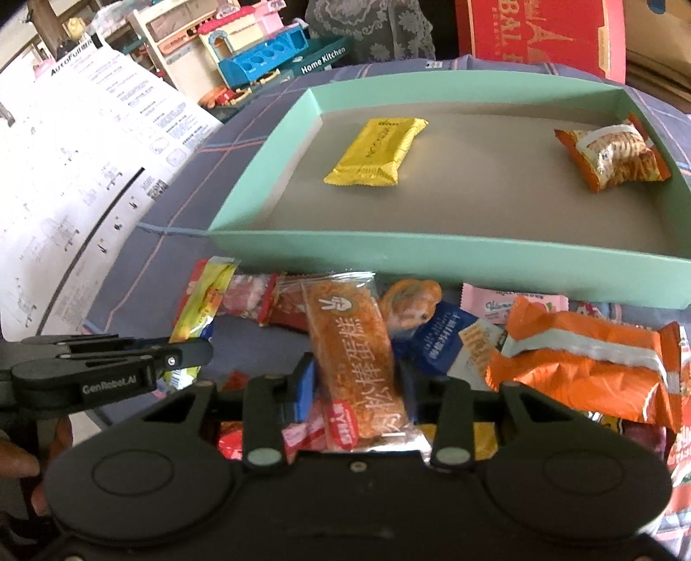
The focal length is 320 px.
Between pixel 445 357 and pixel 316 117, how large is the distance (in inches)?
13.07

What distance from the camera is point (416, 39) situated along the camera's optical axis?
2.422ft

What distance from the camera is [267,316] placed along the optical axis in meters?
0.241

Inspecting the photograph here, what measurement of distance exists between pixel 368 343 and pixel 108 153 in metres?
0.624

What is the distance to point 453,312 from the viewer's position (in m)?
0.192

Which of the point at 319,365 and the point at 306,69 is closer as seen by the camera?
the point at 319,365

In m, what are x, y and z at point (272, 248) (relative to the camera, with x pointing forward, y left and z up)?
(0.232, 0.063, 0.027)

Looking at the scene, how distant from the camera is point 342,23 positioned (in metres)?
0.823

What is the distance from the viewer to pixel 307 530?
0.038 metres

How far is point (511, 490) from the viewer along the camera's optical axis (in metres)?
0.043

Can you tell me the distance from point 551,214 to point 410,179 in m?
0.128

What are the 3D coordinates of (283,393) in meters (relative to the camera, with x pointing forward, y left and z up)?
(0.092, 0.022, -0.033)

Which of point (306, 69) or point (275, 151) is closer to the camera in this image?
point (275, 151)

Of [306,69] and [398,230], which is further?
[306,69]

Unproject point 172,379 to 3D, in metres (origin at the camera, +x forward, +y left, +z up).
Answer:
(0.194, 0.131, -0.067)

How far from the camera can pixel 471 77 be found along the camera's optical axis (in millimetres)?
279

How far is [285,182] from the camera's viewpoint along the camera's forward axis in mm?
325

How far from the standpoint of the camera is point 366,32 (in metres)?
0.810

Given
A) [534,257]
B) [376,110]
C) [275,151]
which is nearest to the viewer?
[534,257]

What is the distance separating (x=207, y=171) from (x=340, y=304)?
1.277 feet

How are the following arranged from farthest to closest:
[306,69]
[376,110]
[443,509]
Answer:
[306,69] → [376,110] → [443,509]

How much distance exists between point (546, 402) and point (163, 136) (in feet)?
2.323

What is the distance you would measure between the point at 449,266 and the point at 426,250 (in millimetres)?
19
